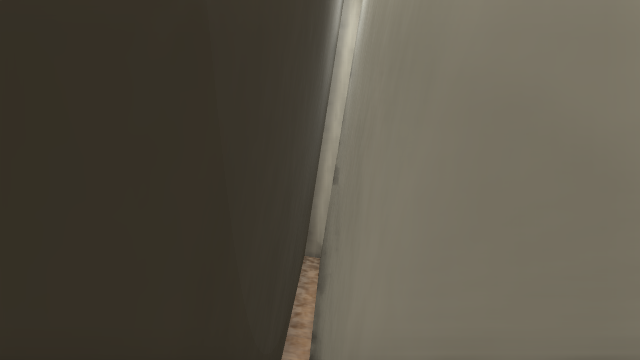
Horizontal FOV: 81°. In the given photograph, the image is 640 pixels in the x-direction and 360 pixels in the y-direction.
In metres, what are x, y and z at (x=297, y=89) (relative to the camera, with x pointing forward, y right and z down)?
(0.499, -0.030, -0.119)

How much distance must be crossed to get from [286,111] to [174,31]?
30.4cm

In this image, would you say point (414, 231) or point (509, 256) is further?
point (414, 231)

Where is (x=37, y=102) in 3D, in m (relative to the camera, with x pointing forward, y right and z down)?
(0.070, -0.052, -0.014)

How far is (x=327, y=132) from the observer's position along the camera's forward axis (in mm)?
2235

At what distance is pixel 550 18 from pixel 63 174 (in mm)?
113

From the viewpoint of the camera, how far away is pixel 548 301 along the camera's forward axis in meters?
0.071

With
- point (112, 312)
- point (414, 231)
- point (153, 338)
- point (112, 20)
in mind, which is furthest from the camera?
point (414, 231)

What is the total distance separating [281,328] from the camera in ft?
3.408

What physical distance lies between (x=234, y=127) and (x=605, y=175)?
18.0cm

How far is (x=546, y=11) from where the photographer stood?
0.291ft

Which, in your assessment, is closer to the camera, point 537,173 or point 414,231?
point 537,173

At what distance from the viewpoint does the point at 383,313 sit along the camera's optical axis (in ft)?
0.712

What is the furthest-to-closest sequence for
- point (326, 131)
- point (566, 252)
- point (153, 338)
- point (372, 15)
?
point (326, 131), point (372, 15), point (153, 338), point (566, 252)

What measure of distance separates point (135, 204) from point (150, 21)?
0.053m

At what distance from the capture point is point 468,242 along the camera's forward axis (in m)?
0.112

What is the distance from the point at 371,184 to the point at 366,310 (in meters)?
0.129

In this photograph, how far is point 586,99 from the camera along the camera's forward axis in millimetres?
69

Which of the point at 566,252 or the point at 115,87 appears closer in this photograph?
the point at 566,252

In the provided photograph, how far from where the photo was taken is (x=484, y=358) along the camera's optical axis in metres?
0.092

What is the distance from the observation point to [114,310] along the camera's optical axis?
4.37 inches

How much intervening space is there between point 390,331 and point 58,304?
5.98 inches

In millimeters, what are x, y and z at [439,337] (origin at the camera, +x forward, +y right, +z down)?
(124, 39, 52)
